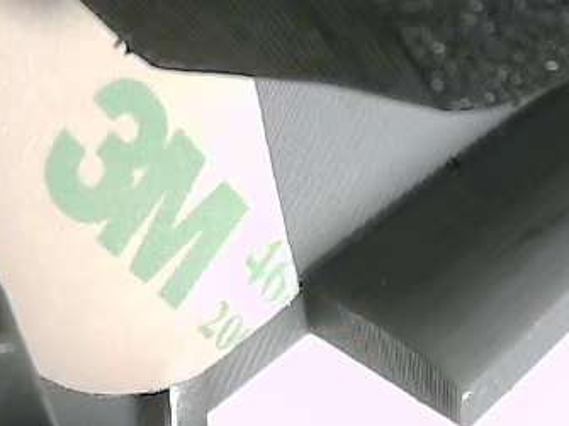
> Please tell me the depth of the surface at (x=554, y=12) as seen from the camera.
6.3 centimeters
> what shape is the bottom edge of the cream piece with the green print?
its bottom edge is rounded, curving around in a smooth arc.
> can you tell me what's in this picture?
it's a close-up of a cream-coloured piece with green 3m printing, next to dark grey parts with fine ridges and a rough, speckled black surface at the top.
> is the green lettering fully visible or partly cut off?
partly cut off
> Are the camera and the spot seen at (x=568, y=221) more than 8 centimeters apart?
yes
